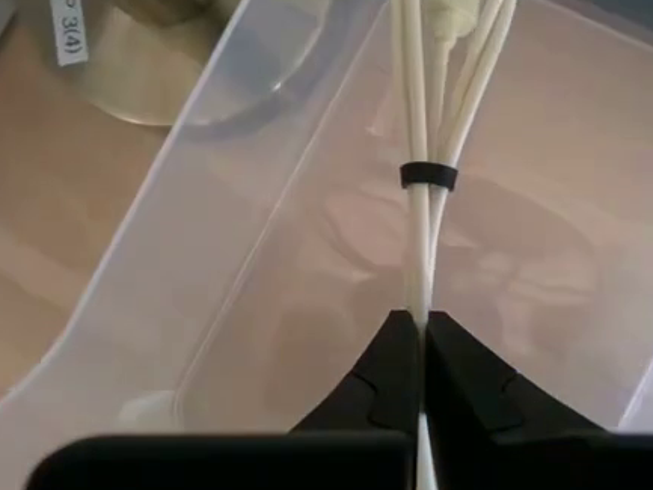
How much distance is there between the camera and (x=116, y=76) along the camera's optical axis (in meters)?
0.152

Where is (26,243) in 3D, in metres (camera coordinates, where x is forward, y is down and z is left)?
(0.171, 0.000, 0.098)

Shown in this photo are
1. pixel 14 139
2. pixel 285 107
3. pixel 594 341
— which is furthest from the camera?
pixel 14 139

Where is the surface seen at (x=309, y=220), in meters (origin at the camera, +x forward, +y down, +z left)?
(0.152, -0.007, 0.005)

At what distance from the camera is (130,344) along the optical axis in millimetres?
161

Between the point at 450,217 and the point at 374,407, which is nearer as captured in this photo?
the point at 374,407

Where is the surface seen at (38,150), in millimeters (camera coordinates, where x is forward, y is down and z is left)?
(173, -32, 95)

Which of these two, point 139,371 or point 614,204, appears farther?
point 139,371

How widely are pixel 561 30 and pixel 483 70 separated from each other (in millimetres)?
48

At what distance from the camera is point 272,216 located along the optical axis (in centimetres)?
15.5

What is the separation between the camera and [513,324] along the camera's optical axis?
0.449ft

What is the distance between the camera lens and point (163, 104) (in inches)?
5.91

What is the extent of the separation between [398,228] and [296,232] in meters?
0.032

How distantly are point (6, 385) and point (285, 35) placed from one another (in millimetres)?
143

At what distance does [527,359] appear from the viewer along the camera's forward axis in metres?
0.136

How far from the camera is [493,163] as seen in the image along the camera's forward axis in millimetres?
142

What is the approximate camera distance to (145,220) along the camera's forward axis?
6.44 inches

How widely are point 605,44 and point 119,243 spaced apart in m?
0.162

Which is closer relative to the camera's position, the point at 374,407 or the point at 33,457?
the point at 374,407

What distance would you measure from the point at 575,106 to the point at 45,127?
0.170 meters

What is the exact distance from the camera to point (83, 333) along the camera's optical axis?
0.165m

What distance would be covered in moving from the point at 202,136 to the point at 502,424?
0.129 meters

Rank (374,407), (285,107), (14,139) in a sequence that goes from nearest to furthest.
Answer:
(374,407), (285,107), (14,139)
